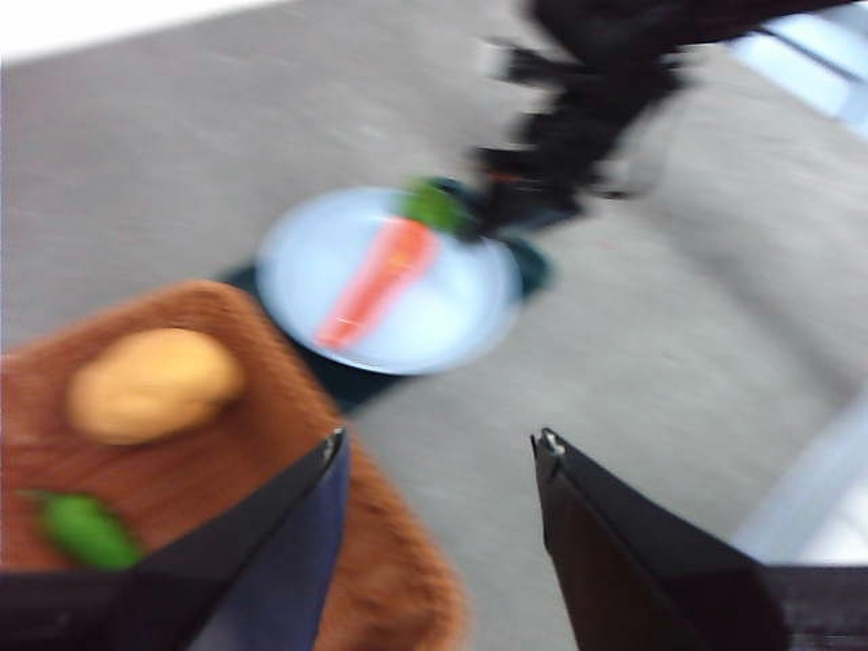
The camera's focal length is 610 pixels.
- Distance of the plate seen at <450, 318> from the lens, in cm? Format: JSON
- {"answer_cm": 52.6}
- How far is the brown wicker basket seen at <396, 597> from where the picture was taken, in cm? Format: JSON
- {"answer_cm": 35.6}
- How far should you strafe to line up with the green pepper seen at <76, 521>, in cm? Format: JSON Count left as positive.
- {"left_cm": 20.4}
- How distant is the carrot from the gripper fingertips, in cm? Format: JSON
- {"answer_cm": 40.7}
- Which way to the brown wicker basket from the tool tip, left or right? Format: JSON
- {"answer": "left"}
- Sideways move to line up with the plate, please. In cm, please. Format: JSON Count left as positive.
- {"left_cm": -0.6}
